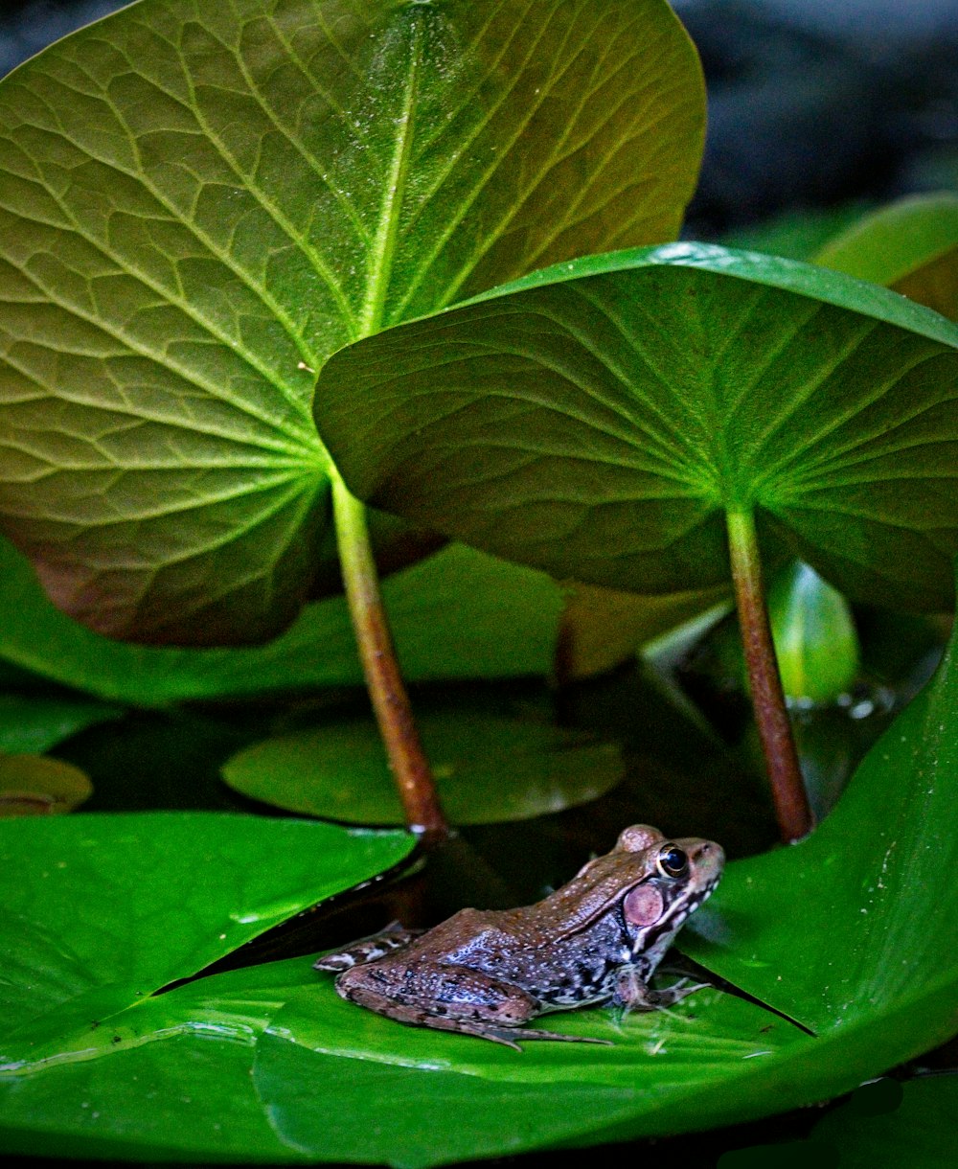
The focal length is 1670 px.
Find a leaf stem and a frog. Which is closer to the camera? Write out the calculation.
Leaf stem: pixel (382, 668), depth ≈ 37.1 cm
Frog: pixel (542, 947), depth ≈ 30.6 cm
Depths: 30.6 < 37.1
Closer to the camera: frog
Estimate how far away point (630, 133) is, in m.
0.33
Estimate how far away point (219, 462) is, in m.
0.36
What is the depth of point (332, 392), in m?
0.31
